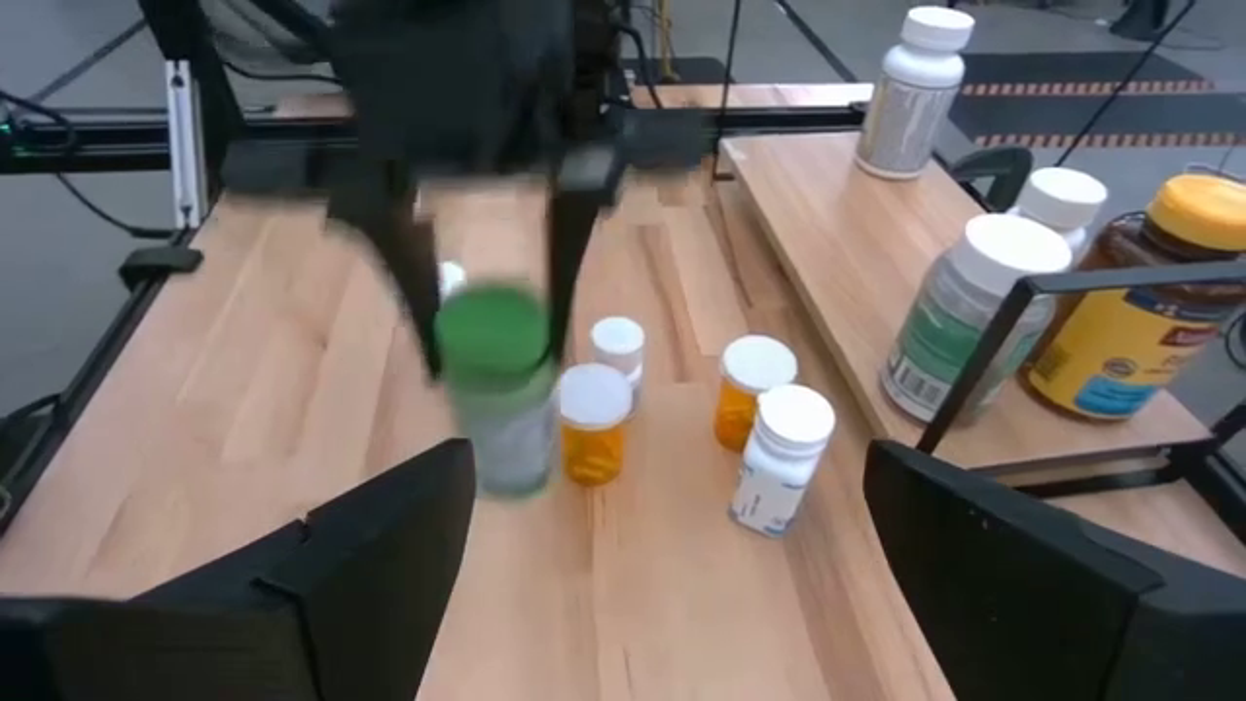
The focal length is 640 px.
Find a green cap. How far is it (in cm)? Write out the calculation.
Location: (491, 322)
Edges: (437, 333), (548, 333)
Span in pixels = 548 - 437 = 111 px
Actual span ≈ 4.4 cm
Distance = focal length × actual span / span in pixels = 640 × 4.4 / 111 = 25.4 cm
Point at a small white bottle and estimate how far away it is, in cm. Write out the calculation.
Location: (793, 427)
Edges: (746, 445), (813, 472)
Span in pixels = √((813 - 746)² + (472 - 445)²) = 72 px
Actual span ≈ 3.7 cm
Distance = focal length × actual span / span in pixels = 640 × 3.7 / 72 = 32.9 cm
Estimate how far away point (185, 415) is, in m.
0.423
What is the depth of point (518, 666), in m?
0.318
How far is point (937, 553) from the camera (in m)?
0.087
